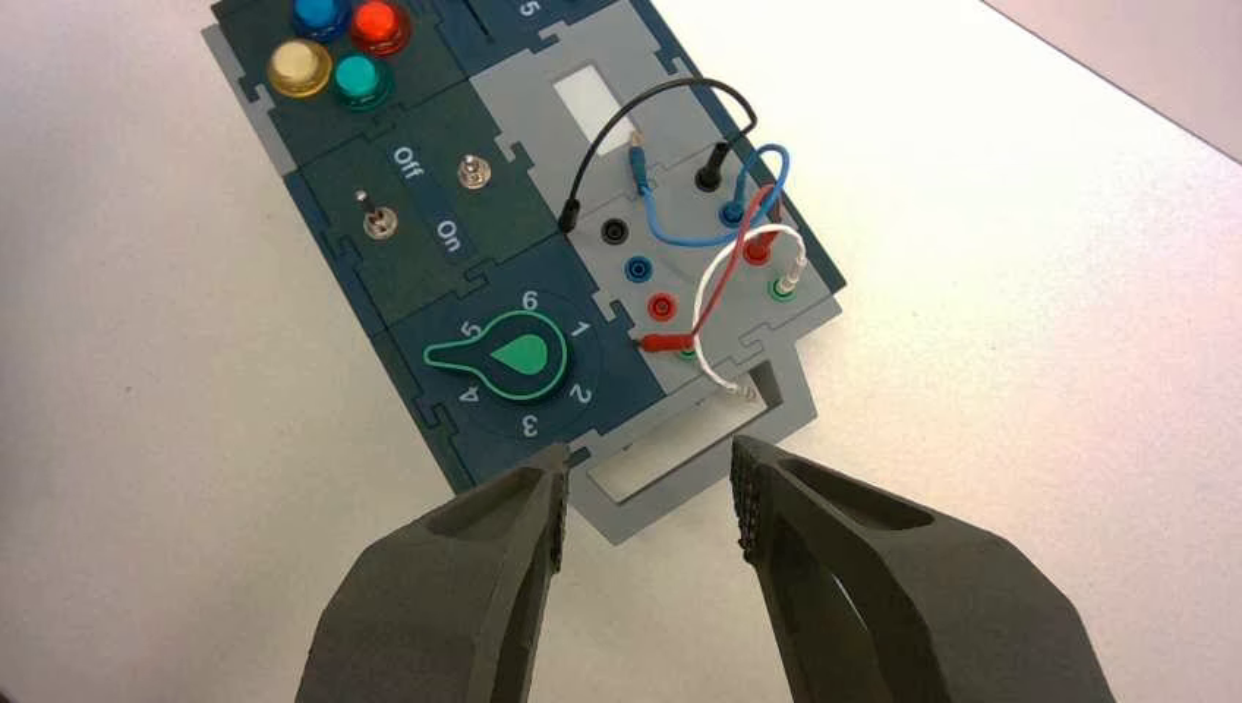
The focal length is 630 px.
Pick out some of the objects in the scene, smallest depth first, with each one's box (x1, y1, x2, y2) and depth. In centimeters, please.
gray control panel board: [204, 0, 844, 542]; 28.4 cm
red cable: [640, 185, 773, 352]; 28.5 cm

